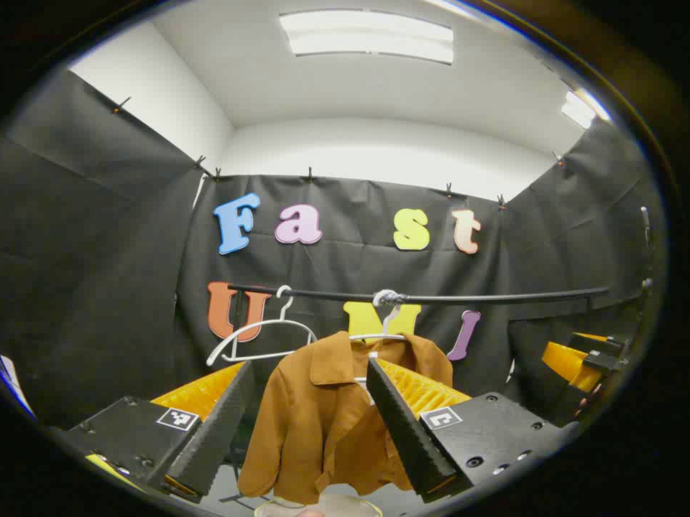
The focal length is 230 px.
est. distance pixel 205,255 to the black rail at 465,299: 97cm
brown shirt in view: Yes
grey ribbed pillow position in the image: Grey ribbed pillow not found
